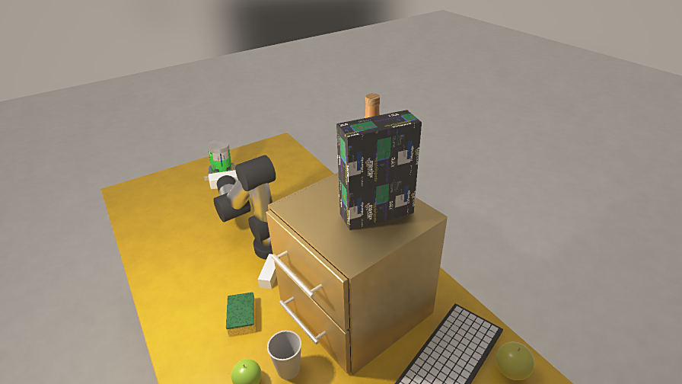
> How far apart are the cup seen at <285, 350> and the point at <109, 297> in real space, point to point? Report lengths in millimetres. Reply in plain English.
distance from the cup seen at <285, 350> to the point at <109, 297> is roughly 1519 millimeters
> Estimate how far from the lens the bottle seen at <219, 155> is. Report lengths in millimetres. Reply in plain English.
The bottle seen at <219, 155> lies at roughly 1426 millimeters from the camera.
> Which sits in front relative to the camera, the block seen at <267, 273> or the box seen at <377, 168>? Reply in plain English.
Of the block seen at <267, 273> and the box seen at <377, 168>, the lower depth value goes to the box.
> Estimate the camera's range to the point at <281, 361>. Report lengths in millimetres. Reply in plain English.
The point at <281, 361> is at a depth of 923 millimeters.
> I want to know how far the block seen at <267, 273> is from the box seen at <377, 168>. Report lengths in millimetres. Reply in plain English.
The vector from the block seen at <267, 273> to the box seen at <377, 168> has a length of 531 millimeters.
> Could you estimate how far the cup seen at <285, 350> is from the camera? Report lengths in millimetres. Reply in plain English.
From the lens, the cup seen at <285, 350> is about 1005 millimeters away.
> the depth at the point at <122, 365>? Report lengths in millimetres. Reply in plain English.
From the lens, the point at <122, 365> is about 1826 millimeters away.
